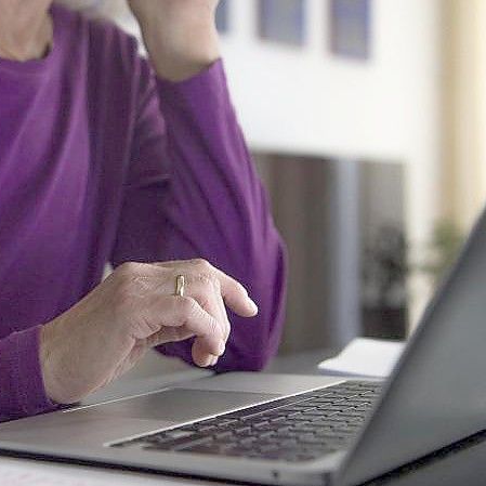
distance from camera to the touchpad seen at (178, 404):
35.7in
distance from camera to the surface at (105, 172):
51.9in
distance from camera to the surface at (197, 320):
33.8in
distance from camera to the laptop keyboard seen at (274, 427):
31.4in
